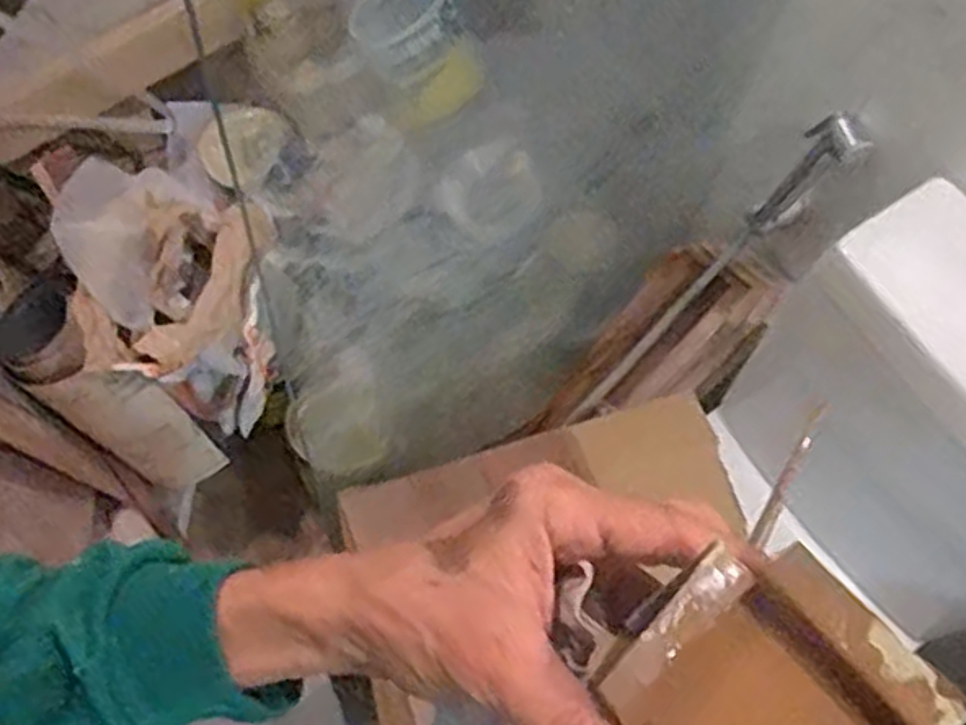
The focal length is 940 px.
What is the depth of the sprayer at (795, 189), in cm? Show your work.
Edges: (746, 222), (859, 122)
Physical size ≈ 16.9 cm
Size in the image = √((859 − 746)² + (222 − 122)²) = 151 px
Distance = focal length × physical size / size in the image = 940 × 16.9 / 151 = 105.2 cm
